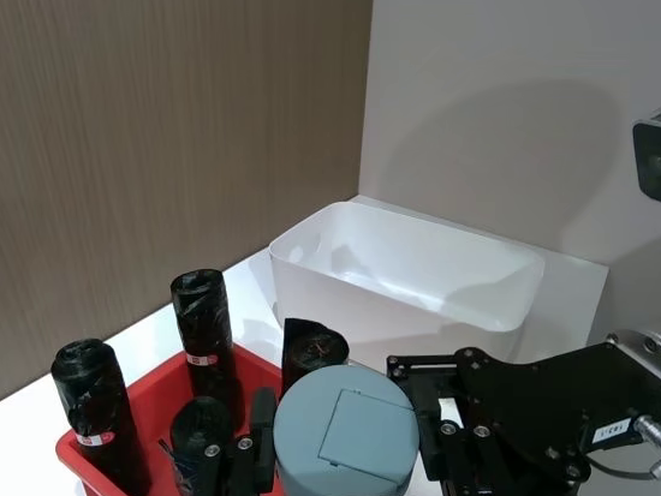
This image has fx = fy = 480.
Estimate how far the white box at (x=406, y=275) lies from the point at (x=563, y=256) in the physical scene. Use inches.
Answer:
Estimated: 12.4 inches.
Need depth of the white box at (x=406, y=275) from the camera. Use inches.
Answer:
It's 27.3 inches away.
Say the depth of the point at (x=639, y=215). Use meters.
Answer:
Roughly 0.727 meters from the viewpoint.
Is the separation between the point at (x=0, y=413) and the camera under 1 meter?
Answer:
Yep.
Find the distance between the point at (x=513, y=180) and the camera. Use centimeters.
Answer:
I'd say 81.8 centimeters.
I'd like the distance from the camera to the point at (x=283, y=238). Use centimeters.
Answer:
It's 58.5 centimeters away.
